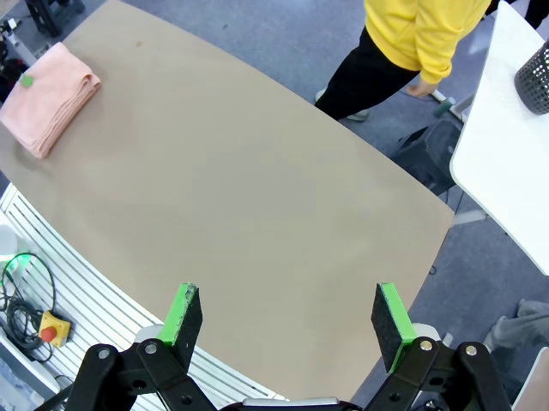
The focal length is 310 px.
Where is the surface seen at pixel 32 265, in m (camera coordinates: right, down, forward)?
(-0.712, 0.159, 0.700)

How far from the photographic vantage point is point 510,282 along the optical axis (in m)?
1.654

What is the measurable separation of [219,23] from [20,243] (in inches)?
66.07

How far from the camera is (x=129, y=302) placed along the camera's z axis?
72.4 centimetres

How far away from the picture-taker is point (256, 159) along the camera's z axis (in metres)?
0.674

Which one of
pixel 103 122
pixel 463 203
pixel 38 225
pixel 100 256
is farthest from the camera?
pixel 463 203

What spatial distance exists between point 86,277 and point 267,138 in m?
0.602

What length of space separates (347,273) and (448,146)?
99.4 cm

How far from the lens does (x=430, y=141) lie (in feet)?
4.157

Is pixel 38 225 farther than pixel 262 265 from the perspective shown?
Yes

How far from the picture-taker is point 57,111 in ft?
1.912

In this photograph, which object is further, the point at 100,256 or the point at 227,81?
the point at 227,81

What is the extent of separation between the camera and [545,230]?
76.0 cm

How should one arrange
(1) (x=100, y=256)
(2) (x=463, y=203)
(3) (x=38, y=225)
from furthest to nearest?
1. (2) (x=463, y=203)
2. (3) (x=38, y=225)
3. (1) (x=100, y=256)

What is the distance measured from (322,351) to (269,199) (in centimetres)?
35.1

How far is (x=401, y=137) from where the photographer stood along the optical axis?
1746 mm

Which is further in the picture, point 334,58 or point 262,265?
point 334,58

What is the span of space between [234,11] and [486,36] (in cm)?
221.9

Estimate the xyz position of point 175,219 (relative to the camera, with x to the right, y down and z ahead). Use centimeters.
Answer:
(-21.2, 1.7, 63.4)

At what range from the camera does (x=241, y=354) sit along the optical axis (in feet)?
1.985

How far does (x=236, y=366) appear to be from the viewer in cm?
59.9

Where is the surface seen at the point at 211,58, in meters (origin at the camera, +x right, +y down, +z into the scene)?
(-0.161, -0.383, 0.703)

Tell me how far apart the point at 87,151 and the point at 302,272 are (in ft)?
1.873
